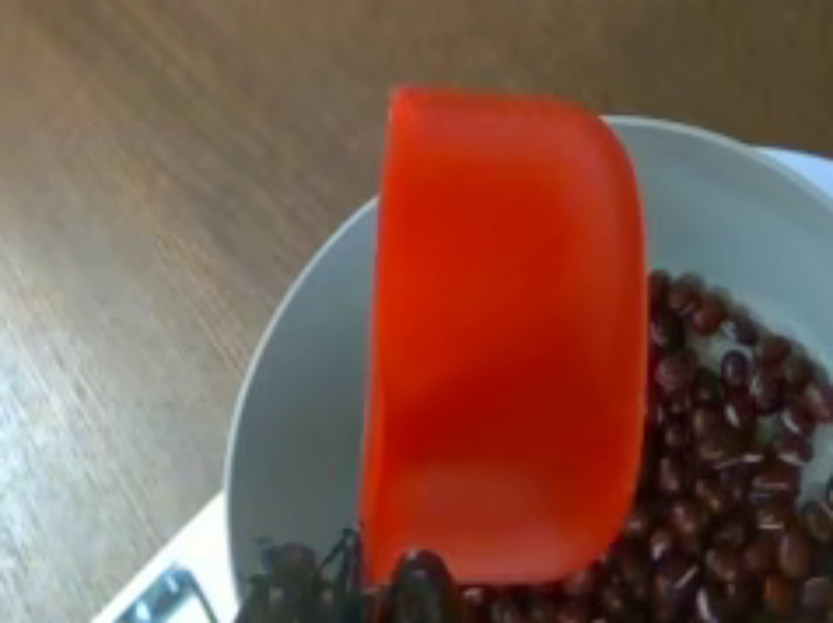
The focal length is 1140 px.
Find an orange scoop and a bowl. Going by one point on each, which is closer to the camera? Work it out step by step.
Orange scoop: pixel (512, 292), depth ≈ 10.1 cm
Bowl: pixel (747, 229), depth ≈ 20.1 cm
Compare the depths: 10.1 < 20.1
Closer: orange scoop
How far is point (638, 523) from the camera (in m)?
0.202
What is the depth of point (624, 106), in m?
0.301
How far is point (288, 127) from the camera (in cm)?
34.9
